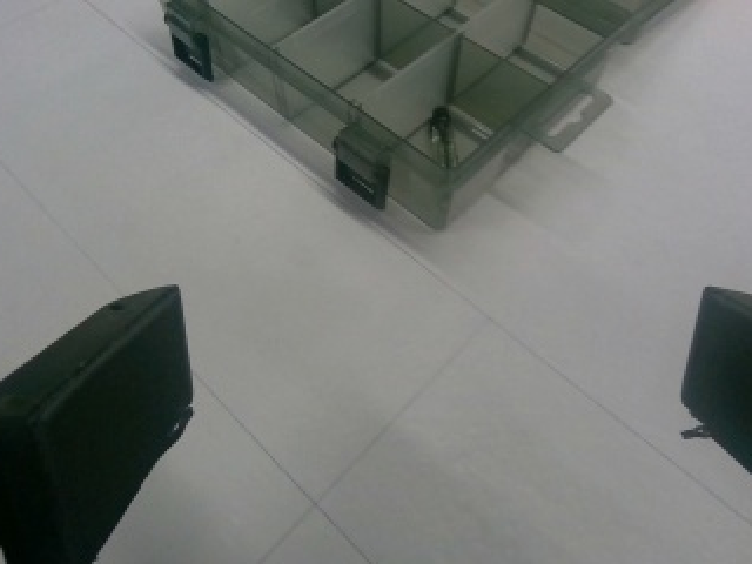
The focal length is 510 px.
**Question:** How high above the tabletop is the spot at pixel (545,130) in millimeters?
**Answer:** around 36 millimeters

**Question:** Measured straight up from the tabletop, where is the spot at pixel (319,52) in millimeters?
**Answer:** around 27 millimeters

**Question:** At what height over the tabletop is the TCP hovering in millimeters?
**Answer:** around 82 millimeters

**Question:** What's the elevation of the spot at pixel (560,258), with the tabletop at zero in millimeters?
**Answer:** around 0 millimeters

